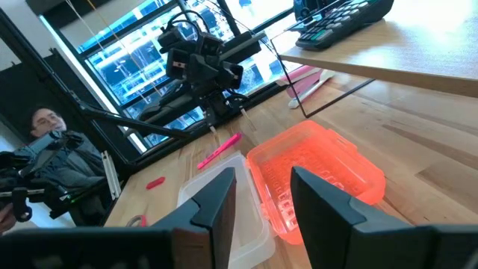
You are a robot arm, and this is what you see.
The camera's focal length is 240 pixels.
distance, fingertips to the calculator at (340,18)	32.7 centimetres.
